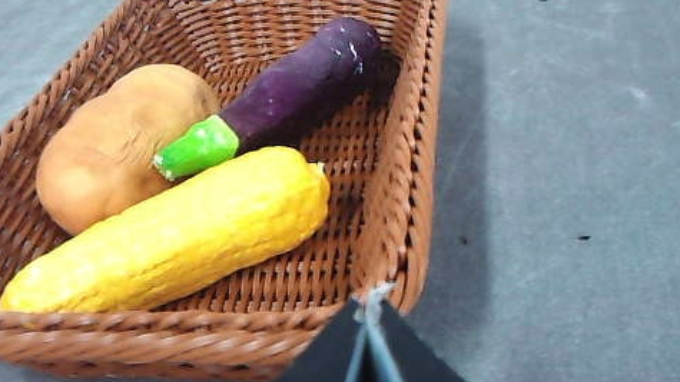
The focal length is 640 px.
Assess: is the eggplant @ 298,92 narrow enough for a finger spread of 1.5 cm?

no

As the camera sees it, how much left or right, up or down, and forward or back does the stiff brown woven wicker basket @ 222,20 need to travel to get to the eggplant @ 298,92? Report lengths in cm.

right: 6 cm, down: 6 cm and back: 11 cm

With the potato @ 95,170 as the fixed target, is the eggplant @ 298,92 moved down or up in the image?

down

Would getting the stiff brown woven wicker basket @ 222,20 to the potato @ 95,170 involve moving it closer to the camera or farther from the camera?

closer

